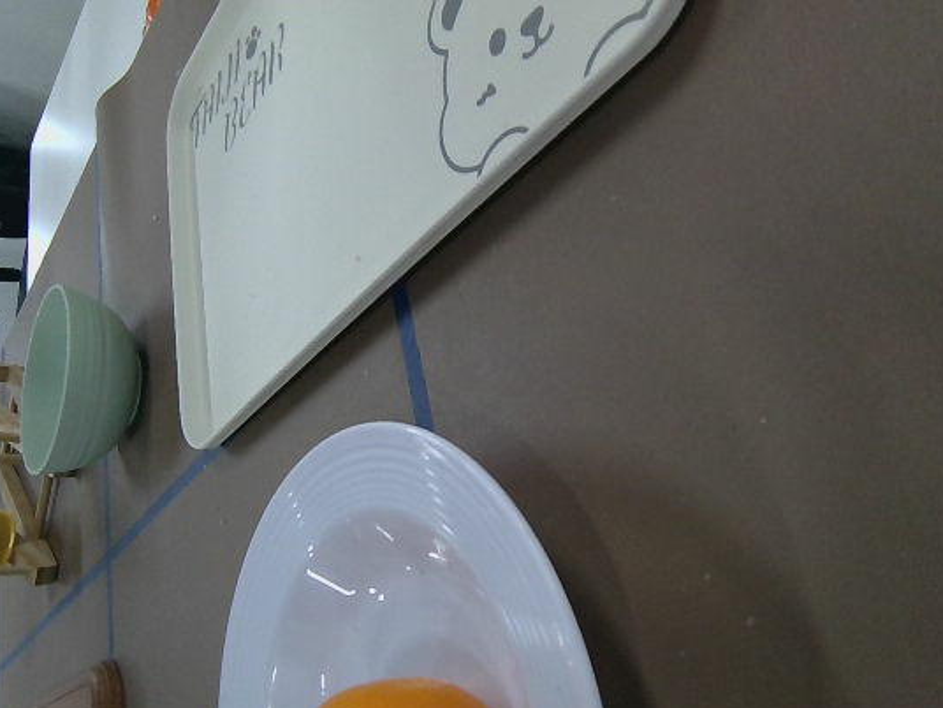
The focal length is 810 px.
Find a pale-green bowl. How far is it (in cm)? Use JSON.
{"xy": [81, 397], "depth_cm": 52.5}
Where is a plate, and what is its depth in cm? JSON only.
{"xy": [393, 564], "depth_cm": 29.1}
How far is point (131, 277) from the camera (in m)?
0.620
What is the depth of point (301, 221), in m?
0.404
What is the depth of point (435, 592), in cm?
28.1
